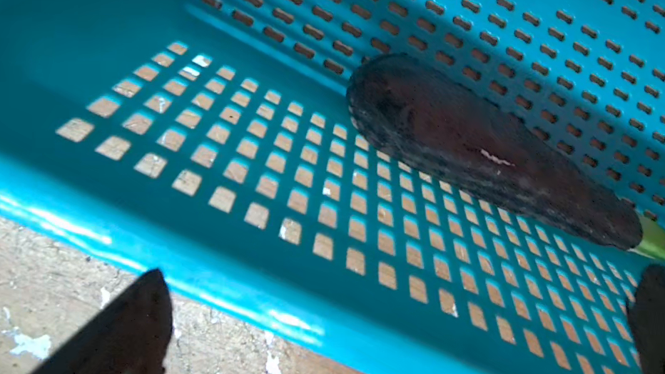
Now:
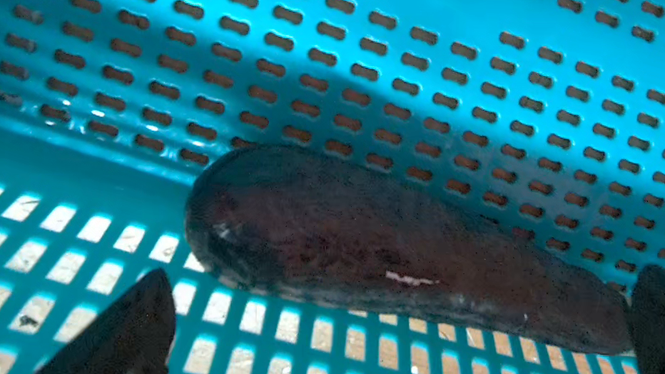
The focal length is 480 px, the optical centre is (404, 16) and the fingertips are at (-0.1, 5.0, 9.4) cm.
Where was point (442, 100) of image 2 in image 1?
[512, 53]
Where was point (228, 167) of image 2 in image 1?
[381, 62]
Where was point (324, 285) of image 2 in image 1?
[442, 148]
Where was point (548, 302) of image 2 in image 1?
[583, 198]
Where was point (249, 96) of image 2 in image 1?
[380, 27]
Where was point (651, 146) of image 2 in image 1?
[652, 111]
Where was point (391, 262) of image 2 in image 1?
[485, 143]
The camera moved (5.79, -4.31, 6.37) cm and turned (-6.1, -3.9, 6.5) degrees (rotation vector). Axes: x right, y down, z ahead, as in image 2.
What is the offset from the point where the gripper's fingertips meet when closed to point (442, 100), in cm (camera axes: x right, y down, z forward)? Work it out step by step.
In image 1: (512, 53)
Lens distortion: small
Corrected for the turn = (512, 53) rotated by (6.1, 3.9, -6.5) degrees = (547, -12)
Shift in y = -12 - 100 = -112 px
Pixels from centre = -12 - 16 = -28 px
Depth = (focal length * move down - pixels from centre * move ahead) / shift = (480 * (-4.31) - (-28) * 6.37) / (-112) = (-2068.8 - (-178.36)) / (-112) = -1890.44 / (-112) = 16.9 cm
Right of the camera ~ 1.3 cm
Down from the camera ~ 2.8 cm
From the fingertips = (right, down, depth) - fingertips = (1.3, 2.8, 16.9) - (-0.1, 5.0, 9.4) = (1.4, -2.2, 7.5) cm
Between the fingers? no
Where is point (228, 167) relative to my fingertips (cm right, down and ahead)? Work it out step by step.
In image 1: (381, 62)
Lens distortion: small
Corrected for the turn = (381, 62) rotated by (6.1, 3.9, -6.5) degrees = (416, 11)
Shift in x = 416 - 228 = 188 px
Pixels from centre = 416 - 404 = 12 px
Depth = (focal length * move right - pixels from centre * move ahead) / shift = (480 * 5.79 - 12 * 6.37) / 188 = (2779.2 - 76.44) / 188 = 2702.76 / 188 = 14.4 cm
Right of the camera ~ -5.3 cm
Down from the camera ~ 4.2 cm
From the fingertips = (right, down, depth) - fingertips = (-5.3, 4.2, 14.4) - (-0.1, 5.0, 9.4) = (-5.2, -0.8, 5.0) cm
Between the fingers? no
